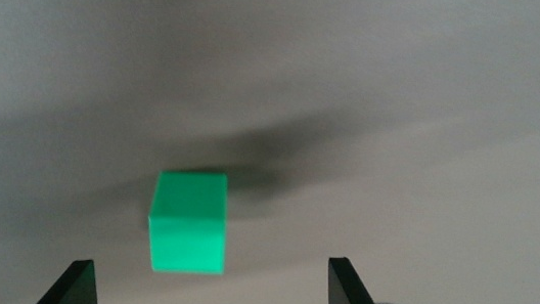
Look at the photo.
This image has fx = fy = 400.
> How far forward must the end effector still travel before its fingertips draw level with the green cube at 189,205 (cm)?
3.5 centimeters
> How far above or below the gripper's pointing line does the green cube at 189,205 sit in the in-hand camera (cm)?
up 1.4 centimeters
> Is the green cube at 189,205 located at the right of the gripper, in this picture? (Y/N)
N
